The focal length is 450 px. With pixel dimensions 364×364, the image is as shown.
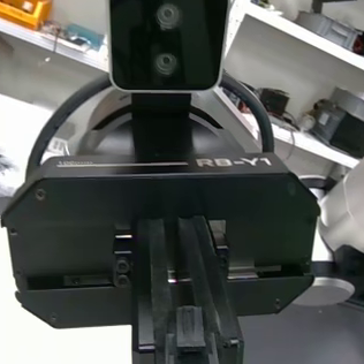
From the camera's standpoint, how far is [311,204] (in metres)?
0.169

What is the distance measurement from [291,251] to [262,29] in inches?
115.35

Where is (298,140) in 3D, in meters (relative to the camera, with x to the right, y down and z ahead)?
(0.732, -0.264, 2.801)

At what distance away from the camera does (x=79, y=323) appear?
0.179 meters

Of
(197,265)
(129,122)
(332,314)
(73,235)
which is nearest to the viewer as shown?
(197,265)

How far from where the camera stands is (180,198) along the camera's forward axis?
0.535ft

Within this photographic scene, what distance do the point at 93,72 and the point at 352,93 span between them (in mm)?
1612

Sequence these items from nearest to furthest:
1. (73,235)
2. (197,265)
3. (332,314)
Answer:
(197,265)
(73,235)
(332,314)

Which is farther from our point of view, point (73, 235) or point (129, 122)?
point (129, 122)

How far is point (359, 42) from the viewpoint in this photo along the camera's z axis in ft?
8.881

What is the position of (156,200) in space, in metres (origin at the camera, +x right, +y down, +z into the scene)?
(-0.009, 0.006, 0.162)

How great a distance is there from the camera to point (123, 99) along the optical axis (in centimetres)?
22.7

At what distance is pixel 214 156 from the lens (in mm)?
181

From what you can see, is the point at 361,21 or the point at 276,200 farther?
the point at 361,21

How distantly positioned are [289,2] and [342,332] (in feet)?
6.599

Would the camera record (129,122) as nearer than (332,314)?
Yes

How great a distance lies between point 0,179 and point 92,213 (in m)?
2.295

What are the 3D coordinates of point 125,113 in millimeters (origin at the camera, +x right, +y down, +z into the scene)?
(-27, -33, 216)

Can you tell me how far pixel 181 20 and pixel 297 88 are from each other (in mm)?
3106

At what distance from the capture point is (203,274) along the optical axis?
14.0cm

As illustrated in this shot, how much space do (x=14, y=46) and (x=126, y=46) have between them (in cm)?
275.3

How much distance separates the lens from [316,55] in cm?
301.9

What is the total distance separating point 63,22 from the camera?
2.728m
